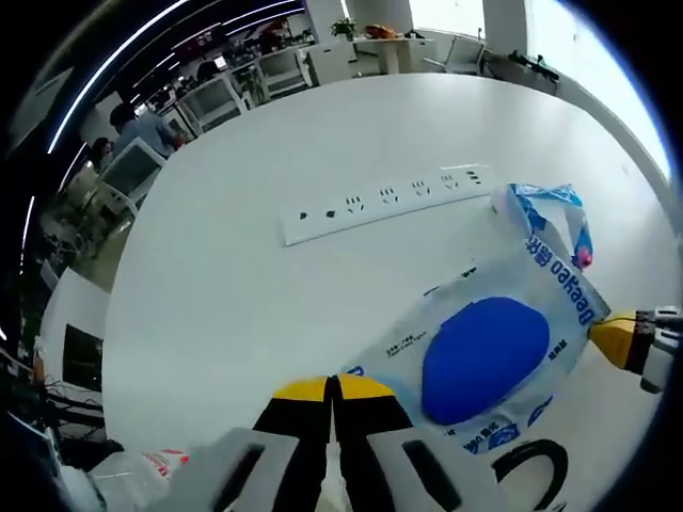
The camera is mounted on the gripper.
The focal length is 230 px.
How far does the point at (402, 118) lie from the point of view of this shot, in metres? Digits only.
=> 0.279
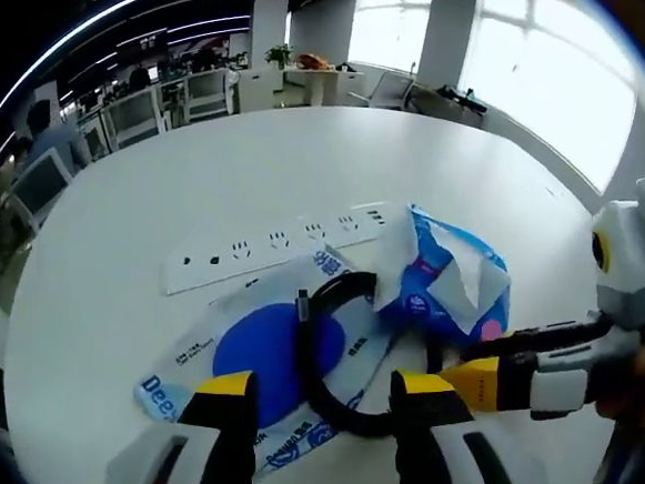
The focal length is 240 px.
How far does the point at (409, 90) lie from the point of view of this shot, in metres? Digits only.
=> 2.026
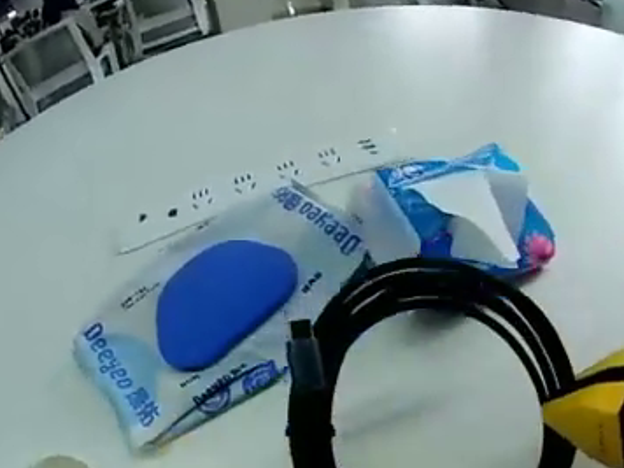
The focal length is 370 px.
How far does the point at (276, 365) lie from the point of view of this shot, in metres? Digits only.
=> 0.155
